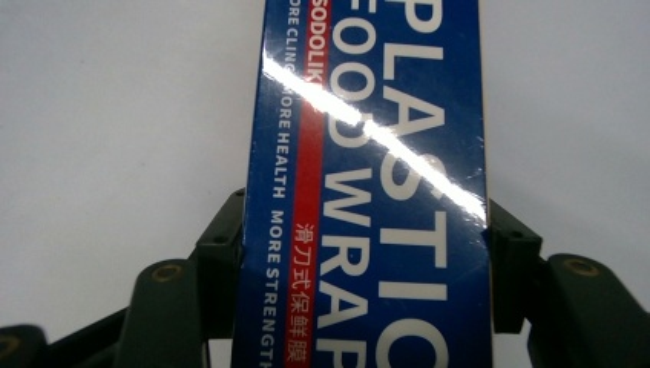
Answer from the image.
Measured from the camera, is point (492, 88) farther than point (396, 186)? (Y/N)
Y
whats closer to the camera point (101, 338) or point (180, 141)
Point (101, 338)
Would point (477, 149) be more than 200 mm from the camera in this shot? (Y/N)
N
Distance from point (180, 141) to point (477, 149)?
Around 104 mm
